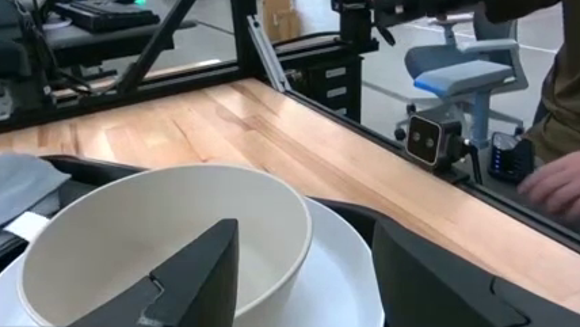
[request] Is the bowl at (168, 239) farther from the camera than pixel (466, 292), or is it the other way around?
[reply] bowl at (168, 239)
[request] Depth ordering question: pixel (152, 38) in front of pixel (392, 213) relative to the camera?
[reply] No.
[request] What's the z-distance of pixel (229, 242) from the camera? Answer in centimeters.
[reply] 9.0
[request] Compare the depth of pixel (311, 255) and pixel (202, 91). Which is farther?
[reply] pixel (202, 91)
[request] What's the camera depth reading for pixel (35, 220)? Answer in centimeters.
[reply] 37.8
